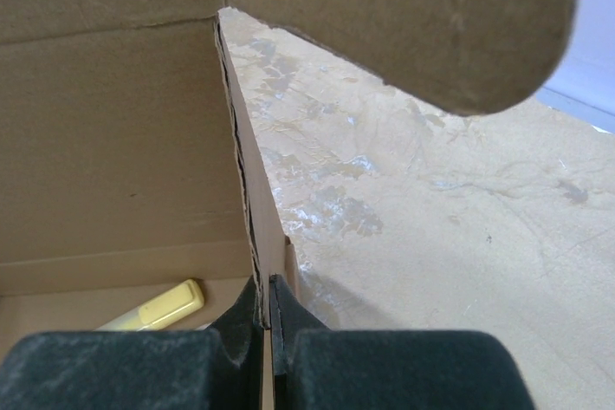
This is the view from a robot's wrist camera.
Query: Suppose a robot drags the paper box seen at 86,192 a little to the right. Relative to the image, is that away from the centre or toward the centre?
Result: toward the centre
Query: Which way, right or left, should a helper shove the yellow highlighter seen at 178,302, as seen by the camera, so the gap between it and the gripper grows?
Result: left
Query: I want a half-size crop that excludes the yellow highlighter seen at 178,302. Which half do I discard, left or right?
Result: left
